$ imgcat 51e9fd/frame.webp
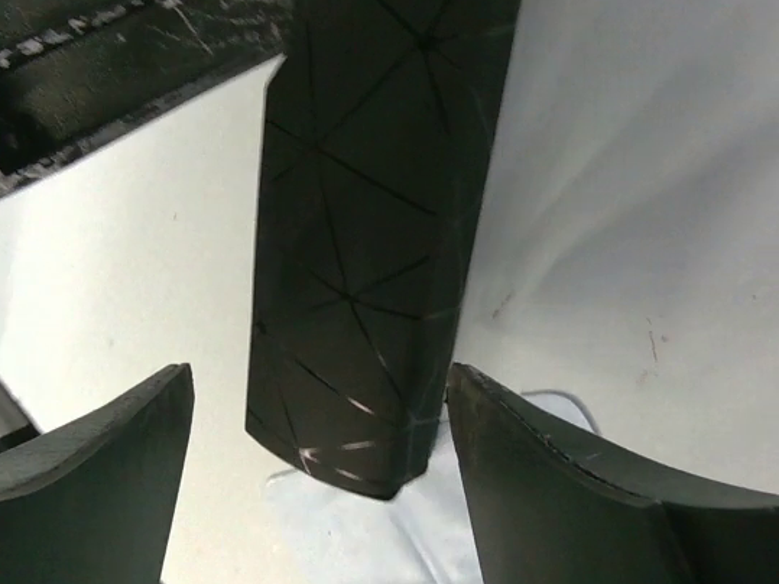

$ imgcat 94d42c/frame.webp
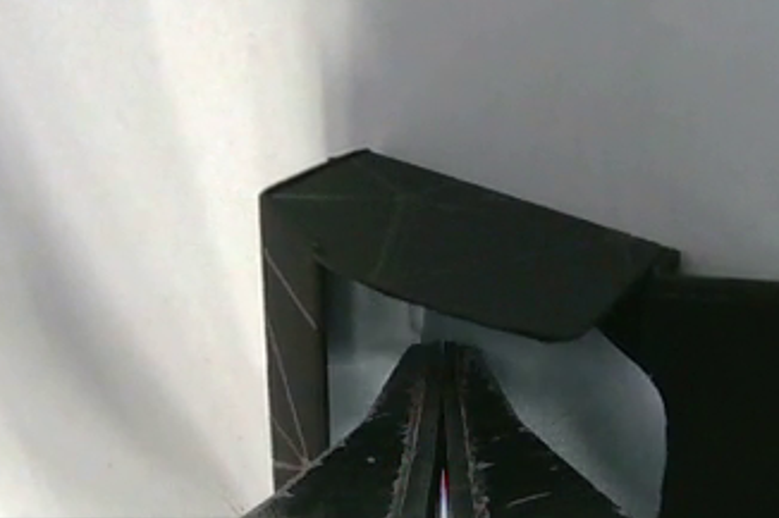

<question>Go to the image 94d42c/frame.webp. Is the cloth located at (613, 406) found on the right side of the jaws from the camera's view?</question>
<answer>Yes.</answer>
